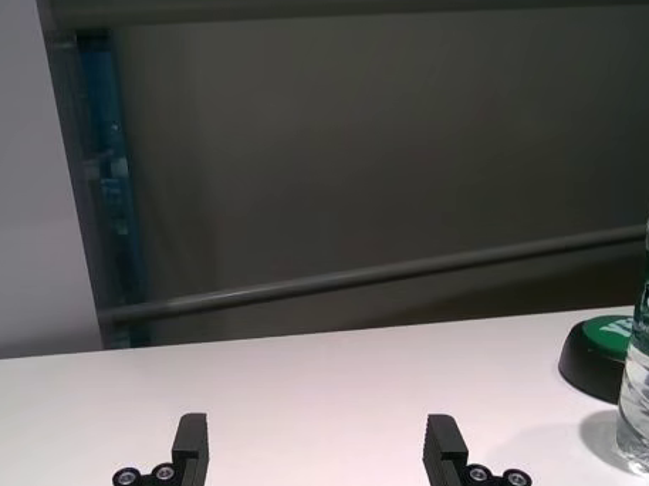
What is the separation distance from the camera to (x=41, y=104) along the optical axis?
46.5 cm

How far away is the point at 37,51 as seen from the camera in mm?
454

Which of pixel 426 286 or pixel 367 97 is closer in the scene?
pixel 367 97

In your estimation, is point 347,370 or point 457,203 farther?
point 457,203

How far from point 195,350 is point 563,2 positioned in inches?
26.03

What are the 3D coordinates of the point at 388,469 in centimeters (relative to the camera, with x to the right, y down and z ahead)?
(3.7, 13.2, 31.9)

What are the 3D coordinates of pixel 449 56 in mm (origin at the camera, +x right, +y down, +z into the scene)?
(198, -296, 920)

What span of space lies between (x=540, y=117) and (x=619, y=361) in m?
0.693

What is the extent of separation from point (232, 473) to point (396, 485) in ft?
0.315

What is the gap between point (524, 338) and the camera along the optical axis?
0.474 metres

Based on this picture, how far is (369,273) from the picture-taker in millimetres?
825

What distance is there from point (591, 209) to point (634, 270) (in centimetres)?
17.7

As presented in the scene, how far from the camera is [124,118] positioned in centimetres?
82.4

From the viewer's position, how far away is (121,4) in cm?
58.2

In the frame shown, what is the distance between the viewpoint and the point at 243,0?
24.50 inches

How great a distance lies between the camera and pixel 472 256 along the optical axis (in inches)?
33.94

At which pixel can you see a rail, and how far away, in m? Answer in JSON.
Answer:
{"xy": [406, 272], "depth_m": 0.832}
